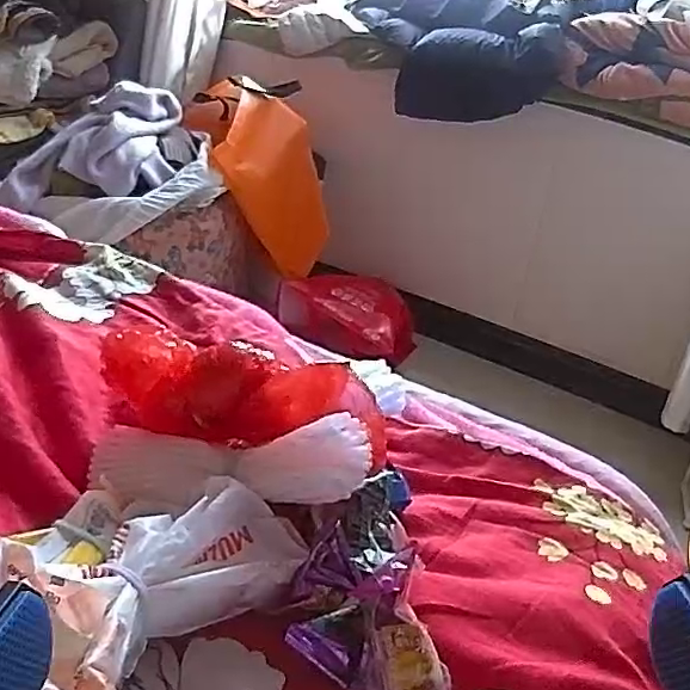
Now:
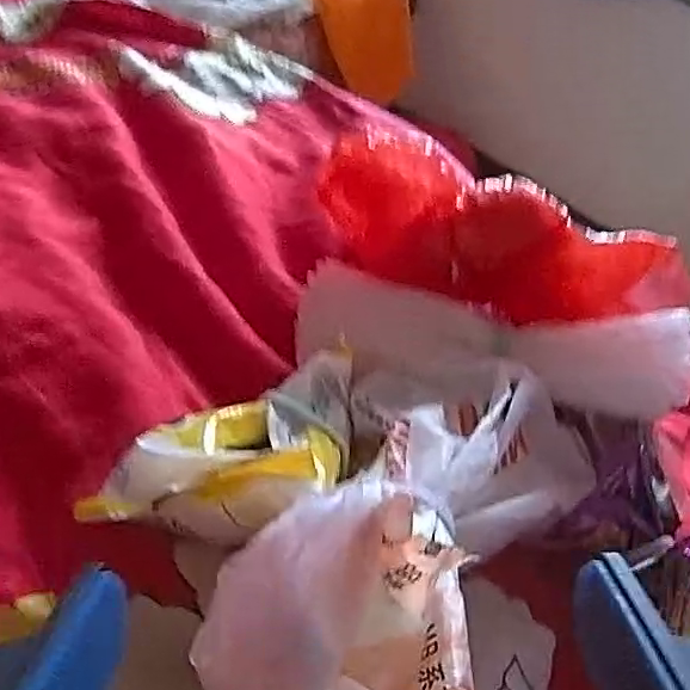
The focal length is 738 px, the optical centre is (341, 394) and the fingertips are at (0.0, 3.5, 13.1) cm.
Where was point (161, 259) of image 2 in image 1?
[9, 441]
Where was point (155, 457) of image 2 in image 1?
out of view
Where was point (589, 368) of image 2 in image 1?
[280, 471]
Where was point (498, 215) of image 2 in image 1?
[211, 371]
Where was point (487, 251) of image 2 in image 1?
[209, 400]
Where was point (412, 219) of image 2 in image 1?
[152, 387]
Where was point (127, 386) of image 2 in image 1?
out of view
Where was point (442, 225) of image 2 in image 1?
[176, 386]
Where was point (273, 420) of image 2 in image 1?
[55, 539]
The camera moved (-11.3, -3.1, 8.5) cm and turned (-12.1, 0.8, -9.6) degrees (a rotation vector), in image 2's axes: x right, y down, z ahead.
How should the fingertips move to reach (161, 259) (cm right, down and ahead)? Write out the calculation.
Same point in image 1: (9, 441)
Lens distortion: too large to triangulate
Estimated depth ≈ 28.8 cm
Right of the camera ≈ -7.2 cm
Down from the camera ≈ -5.4 cm
Offset = (right, down, depth) − fingertips = (-7.2, -5.4, 28.8) − (0.0, 3.5, 13.1) = (-7.2, -8.9, 15.7) cm
Is that point where the fingertips would close? no
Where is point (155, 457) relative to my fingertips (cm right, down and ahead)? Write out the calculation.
Same point in image 1: out of view, so can't triangulate
Estimated depth ≈ 18.9 cm
Right of the camera ≈ -4.9 cm
Down from the camera ≈ 1.7 cm
Offset = (right, down, depth) − fingertips = (-4.9, 1.7, 18.9) − (0.0, 3.5, 13.1) = (-4.9, -1.8, 5.8) cm
Is that point where the fingertips would close? no
